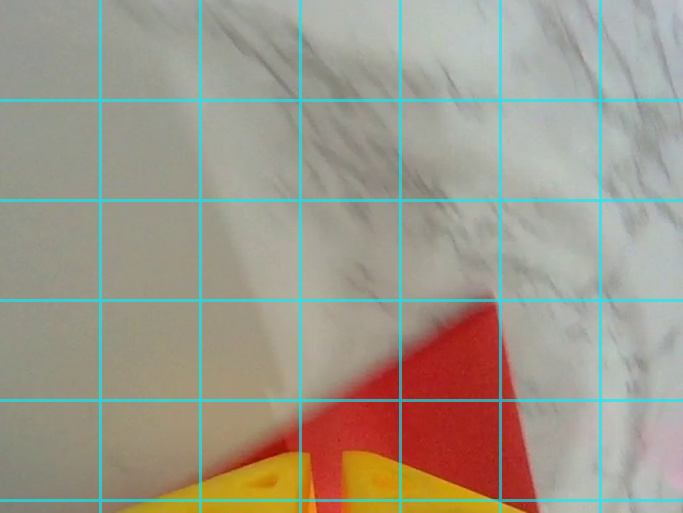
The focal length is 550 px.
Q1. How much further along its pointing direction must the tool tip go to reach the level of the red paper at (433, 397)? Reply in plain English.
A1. That'd be 1.4cm.

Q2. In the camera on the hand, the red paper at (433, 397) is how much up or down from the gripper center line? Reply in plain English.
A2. I'd say 0.7cm up.

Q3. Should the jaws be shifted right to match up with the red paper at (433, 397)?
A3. Yep.

